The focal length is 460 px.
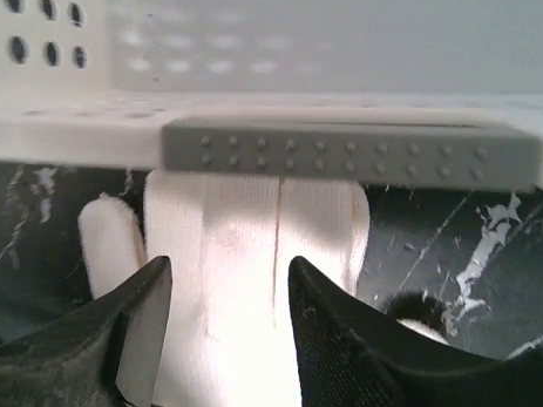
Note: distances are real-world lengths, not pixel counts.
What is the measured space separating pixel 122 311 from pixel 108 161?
37 mm

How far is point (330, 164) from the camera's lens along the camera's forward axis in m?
0.100

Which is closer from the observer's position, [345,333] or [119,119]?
[345,333]

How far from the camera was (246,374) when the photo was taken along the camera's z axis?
0.626 ft

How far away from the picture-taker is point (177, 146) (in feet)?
0.342

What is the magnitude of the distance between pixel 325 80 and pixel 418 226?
6.7cm

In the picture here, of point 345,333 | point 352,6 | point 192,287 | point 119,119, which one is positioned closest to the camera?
point 345,333

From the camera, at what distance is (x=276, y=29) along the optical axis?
17.3 centimetres

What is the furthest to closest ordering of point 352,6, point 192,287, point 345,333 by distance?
point 192,287
point 352,6
point 345,333

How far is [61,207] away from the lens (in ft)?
0.685

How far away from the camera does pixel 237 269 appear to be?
7.31 inches

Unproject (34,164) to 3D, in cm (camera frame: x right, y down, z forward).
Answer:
(-11.0, -1.8, 20.6)

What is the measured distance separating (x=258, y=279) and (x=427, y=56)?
0.341 feet

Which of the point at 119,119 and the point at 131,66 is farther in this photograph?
the point at 131,66

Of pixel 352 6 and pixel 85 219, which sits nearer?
pixel 352 6

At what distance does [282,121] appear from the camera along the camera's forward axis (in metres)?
0.105

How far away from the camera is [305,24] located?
171mm

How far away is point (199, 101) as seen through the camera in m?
0.172

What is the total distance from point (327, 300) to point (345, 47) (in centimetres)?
10.5

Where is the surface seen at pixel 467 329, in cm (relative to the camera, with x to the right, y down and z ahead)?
(7.8, 5.0, 18.9)

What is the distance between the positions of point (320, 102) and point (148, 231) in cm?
8.8

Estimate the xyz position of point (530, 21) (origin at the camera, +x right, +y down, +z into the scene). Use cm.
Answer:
(8.6, -6.1, 15.9)
